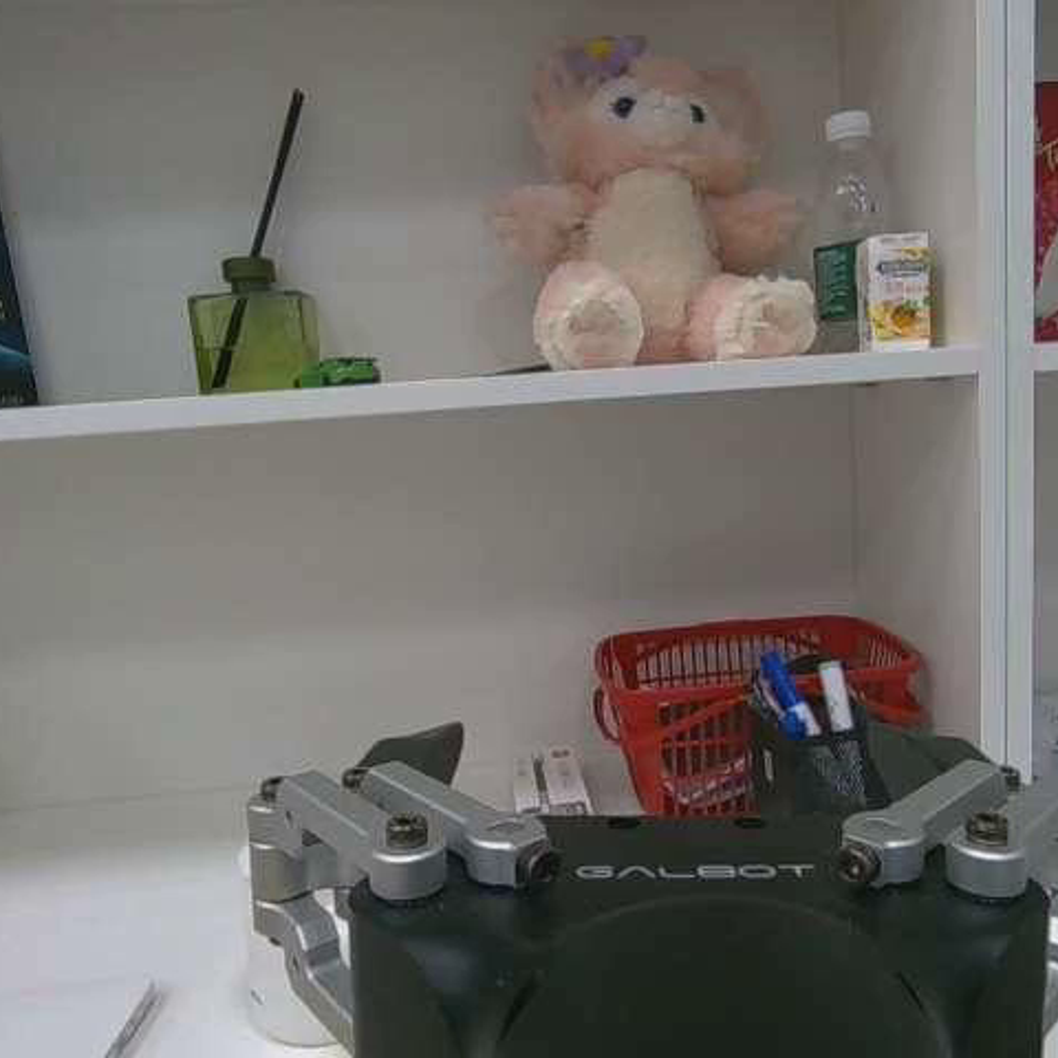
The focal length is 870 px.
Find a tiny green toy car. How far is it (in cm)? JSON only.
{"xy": [347, 369], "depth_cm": 59.5}
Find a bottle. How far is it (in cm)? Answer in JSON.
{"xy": [851, 210], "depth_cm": 63.3}
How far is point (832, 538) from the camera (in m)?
0.82
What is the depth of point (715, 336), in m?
0.60
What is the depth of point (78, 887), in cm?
63.5
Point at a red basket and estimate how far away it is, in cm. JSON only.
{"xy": [671, 699], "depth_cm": 62.6}
